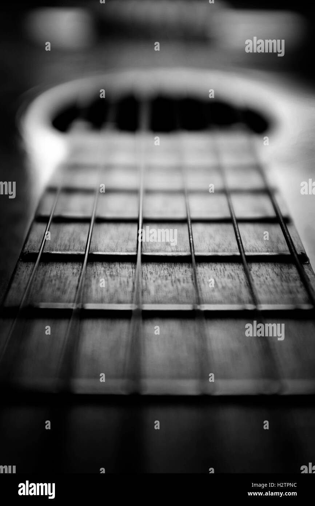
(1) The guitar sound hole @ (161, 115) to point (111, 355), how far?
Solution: Just about 13.1 cm.
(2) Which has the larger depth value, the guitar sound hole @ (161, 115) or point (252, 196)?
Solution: The guitar sound hole @ (161, 115) is more distant.
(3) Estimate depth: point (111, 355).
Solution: Looks like 12.7 cm.
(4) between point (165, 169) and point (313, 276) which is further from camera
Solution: The more distant is point (165, 169).
